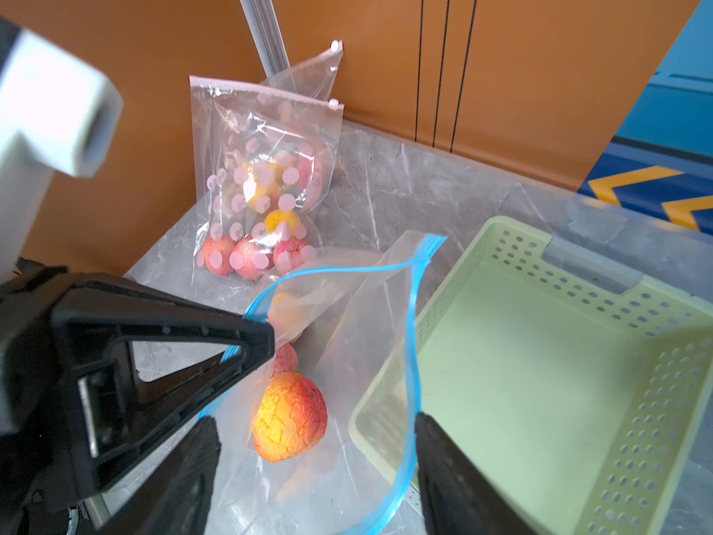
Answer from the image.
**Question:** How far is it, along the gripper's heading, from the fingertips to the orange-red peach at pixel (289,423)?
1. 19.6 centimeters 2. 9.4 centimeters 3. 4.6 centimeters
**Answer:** 2. 9.4 centimeters

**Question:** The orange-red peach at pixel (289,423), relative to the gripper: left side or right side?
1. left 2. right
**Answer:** 1. left

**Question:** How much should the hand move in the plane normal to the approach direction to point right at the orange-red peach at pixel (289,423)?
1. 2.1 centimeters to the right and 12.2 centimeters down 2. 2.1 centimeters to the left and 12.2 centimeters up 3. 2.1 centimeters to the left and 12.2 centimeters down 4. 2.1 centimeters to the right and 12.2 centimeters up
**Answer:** 3. 2.1 centimeters to the left and 12.2 centimeters down

